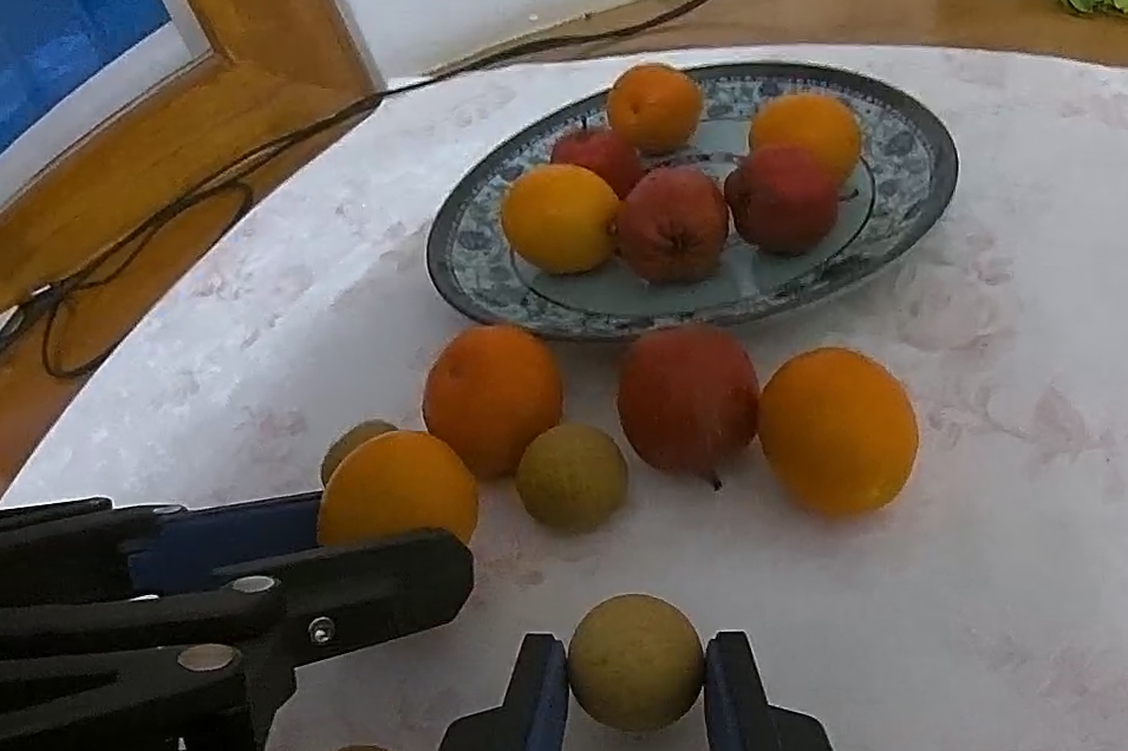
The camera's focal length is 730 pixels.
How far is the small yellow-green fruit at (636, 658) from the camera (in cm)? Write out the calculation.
Real size ~ 2.3 cm
Opposite edges: (636, 594), (636, 732)
Size in the image = 732 - 594 = 138 px
Distance from the camera = focal length * real size / size in the image = 730 * 2.3 / 138 = 12.2 cm
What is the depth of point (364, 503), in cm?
14.1
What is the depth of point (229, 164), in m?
0.45
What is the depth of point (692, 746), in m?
0.13
